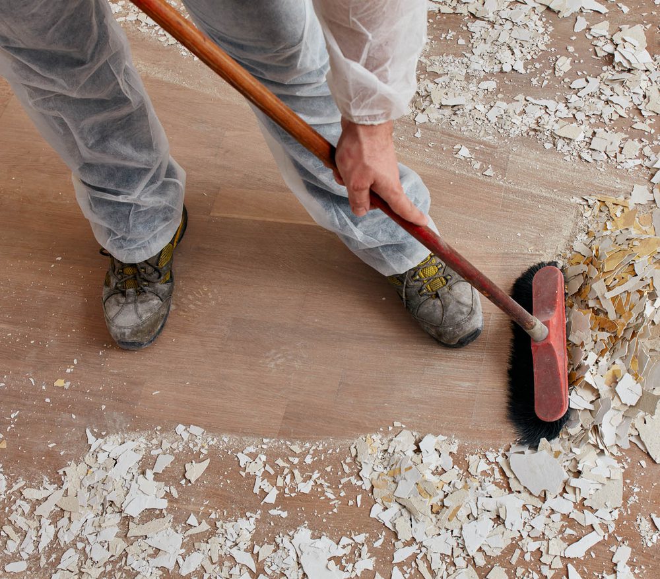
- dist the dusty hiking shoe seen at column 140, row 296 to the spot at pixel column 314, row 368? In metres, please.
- roughly 0.318 m
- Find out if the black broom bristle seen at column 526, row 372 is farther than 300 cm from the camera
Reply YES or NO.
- NO
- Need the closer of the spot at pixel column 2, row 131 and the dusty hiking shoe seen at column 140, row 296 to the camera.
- the dusty hiking shoe seen at column 140, row 296
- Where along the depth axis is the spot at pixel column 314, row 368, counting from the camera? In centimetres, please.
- roughly 165.3 cm
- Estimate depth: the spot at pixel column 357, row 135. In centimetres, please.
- roughly 132.6 cm
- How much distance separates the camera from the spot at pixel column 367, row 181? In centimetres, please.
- roughly 134.4 cm
